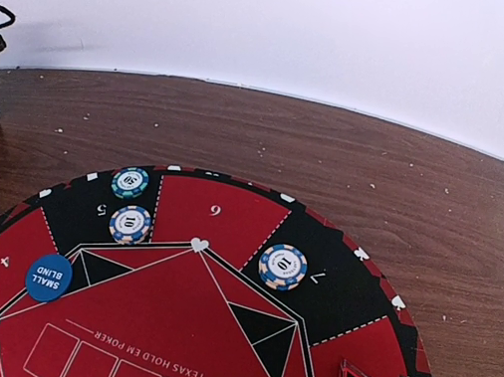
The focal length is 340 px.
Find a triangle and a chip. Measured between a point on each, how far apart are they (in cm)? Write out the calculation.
Triangle: pixel (258, 325), depth: about 26.1 cm
Chip: pixel (283, 266), depth: about 28.7 cm
Gap in the image plane: about 5.0 cm
Depth gap = 28.7 - 26.1 = 2.6 cm
Distance = sqrt(gap in the image plane^2 + depth gap^2) = sqrt(5.0^2 + 2.6^2) = 5.6 cm
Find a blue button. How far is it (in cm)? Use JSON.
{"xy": [48, 278], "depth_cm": 26.5}
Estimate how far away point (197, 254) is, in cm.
29.9
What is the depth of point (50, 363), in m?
0.223
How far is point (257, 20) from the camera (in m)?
0.436
